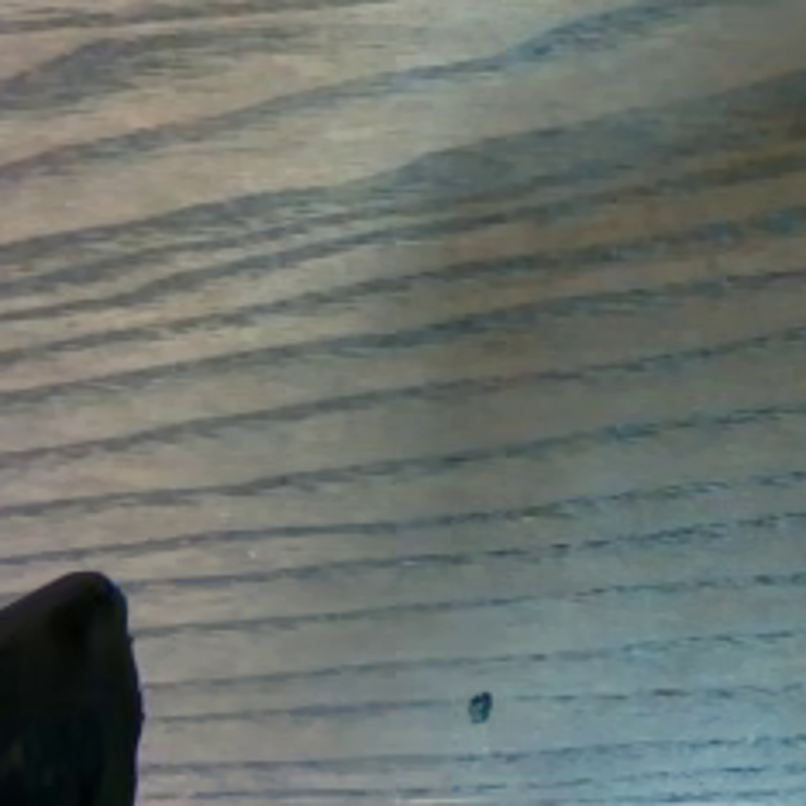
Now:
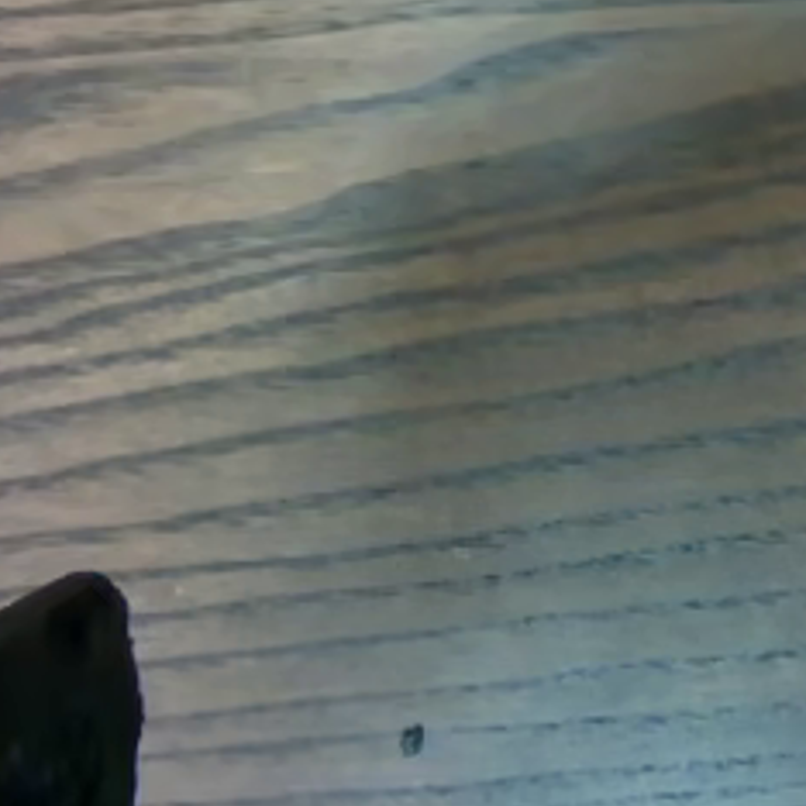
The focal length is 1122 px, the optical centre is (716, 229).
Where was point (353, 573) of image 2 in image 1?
[423, 540]
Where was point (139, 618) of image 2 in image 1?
[215, 581]
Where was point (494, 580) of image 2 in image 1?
[563, 550]
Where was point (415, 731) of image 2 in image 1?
[482, 699]
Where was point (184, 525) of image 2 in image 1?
[258, 489]
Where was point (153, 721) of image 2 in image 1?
[226, 681]
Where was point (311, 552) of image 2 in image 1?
[383, 519]
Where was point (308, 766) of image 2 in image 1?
[377, 730]
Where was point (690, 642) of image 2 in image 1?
[759, 617]
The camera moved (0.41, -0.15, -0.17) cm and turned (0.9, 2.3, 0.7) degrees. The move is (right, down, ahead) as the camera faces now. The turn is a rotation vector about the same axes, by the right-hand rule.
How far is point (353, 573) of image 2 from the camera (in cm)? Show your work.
Same point in image 1: (423, 540)
Lens distortion: small
Corrected for the turn = (423, 540) rotated by (-0.9, -2.3, -0.7) degrees = (377, 567)
Disparity in x = 377 - 353 = 24 px
Pixels from centre = 377 - 716 = -339 px
Depth = (focal length * move right - pixels from centre * move ahead) / disparity = (1122 * 0.41 - (-339) * (-0.17)) / 24 = (460.02 - 57.63) / 24 = 402.39 / 24 = 16.8 cm
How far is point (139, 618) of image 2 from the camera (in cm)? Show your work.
Same point in image 1: (215, 581)
Lens distortion: small
Corrected for the turn = (215, 581) rotated by (-0.9, -2.3, -0.7) degrees = (162, 614)
Disparity in x = 162 - 139 = 23 px
Pixels from centre = 162 - 716 = -554 px
Depth = (focal length * move right - pixels from centre * move ahead) / disparity = (1122 * 0.41 - (-554) * (-0.17)) / 23 = (460.02 - 94.18) / 23 = 365.84 / 23 = 15.9 cm
